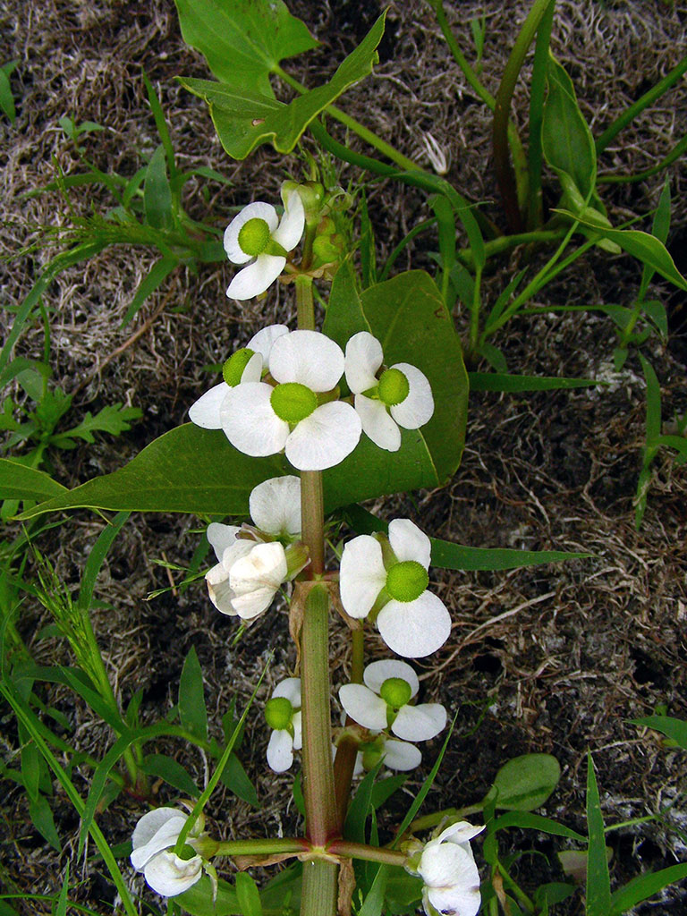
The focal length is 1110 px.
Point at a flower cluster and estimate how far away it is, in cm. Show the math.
Location: (258, 550)
Edges: (229, 613), (292, 475)
Apparent span = sqrt((292 - 229)^2 + (613 - 475)^2) = 152 px
Actual span ≈ 3.1 cm
Distance from the camera = focal length * actual span / apparent span = 1110 * 3.1 / 152 = 22.6 cm
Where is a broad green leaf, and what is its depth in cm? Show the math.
Location: (175, 479)
Edges: (25, 513), (281, 462)
Apparent span = sqrt((281 - 25)^2 + (513 - 462)^2) = 261 px
Actual span ≈ 5.8 cm
Distance from the camera = focal length * actual span / apparent span = 1110 * 5.8 / 261 = 24.7 cm
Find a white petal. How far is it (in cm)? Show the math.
Location: (360, 575)
Edges: (357, 616), (366, 534)
Apparent span = sqrt((366 - 357)^2 + (616 - 534)^2) = 82 px
Actual span ≈ 1.7 cm
Distance from the camera = focal length * actual span / apparent span = 1110 * 1.7 / 82 = 23.0 cm
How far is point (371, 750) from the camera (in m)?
0.270
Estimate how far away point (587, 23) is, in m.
0.341
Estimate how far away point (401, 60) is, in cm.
35.4
